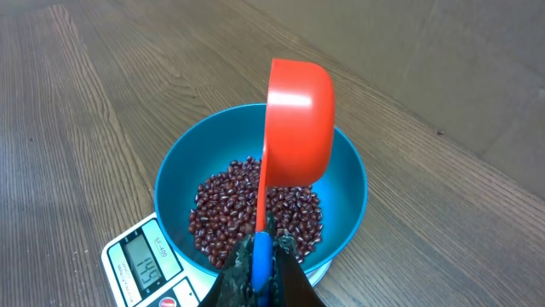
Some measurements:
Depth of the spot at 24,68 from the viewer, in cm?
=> around 51.7 centimetres
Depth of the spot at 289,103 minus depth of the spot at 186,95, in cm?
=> around -34.6 centimetres
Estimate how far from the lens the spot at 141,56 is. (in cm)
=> around 53.6 centimetres
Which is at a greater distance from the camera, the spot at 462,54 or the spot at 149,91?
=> the spot at 149,91
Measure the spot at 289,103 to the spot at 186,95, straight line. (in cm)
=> around 38.3 centimetres
